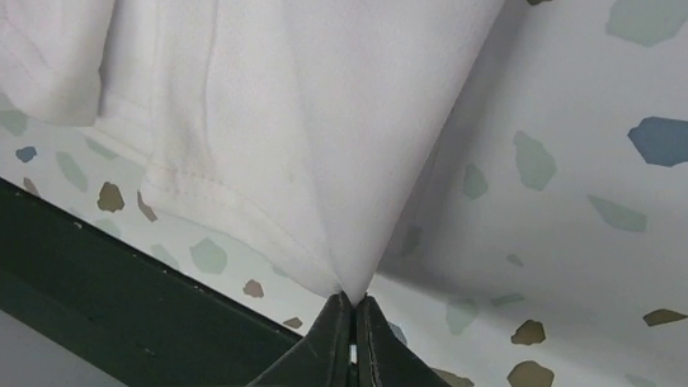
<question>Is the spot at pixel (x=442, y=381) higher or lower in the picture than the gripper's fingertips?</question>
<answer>lower</answer>
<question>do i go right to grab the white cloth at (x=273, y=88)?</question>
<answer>no</answer>
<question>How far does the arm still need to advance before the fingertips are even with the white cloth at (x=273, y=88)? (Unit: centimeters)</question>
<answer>3.6 cm</answer>
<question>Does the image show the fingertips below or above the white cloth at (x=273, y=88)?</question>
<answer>below</answer>
